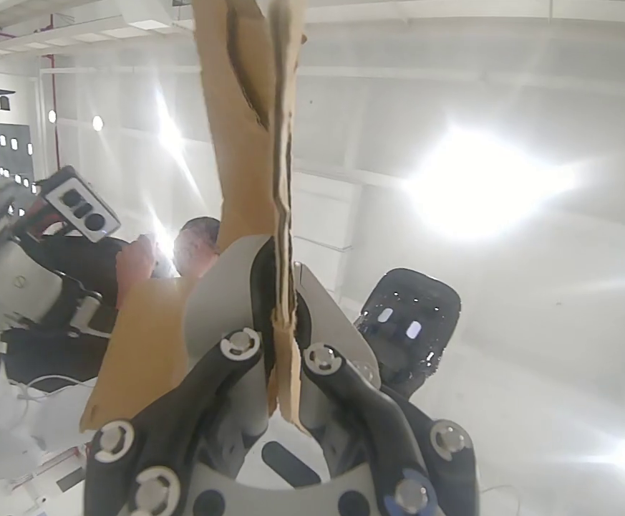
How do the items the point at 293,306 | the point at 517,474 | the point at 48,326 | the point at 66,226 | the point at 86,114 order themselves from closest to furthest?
1. the point at 293,306
2. the point at 48,326
3. the point at 66,226
4. the point at 517,474
5. the point at 86,114

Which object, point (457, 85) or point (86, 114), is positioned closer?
point (457, 85)

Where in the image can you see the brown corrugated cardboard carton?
[246, 127]

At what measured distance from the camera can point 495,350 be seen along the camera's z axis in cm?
387.6

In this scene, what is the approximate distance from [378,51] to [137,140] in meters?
3.913

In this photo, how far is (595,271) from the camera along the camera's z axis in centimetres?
339.8

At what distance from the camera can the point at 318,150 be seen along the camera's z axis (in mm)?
4521

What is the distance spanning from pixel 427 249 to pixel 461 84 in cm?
177.9

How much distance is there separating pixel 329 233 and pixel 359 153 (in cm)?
104.6

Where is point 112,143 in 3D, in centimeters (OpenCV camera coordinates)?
(-347.3, -199.0, 569.9)

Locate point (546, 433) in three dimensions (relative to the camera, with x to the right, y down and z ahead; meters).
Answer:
(2.595, 1.943, 3.778)

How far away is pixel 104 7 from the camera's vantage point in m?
4.695

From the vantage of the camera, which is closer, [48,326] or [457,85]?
[48,326]

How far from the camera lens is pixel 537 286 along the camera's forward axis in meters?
3.631

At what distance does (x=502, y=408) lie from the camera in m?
3.907

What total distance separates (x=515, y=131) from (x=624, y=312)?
2.048m

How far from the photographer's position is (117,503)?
0.058m

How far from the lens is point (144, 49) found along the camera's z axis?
16.729ft
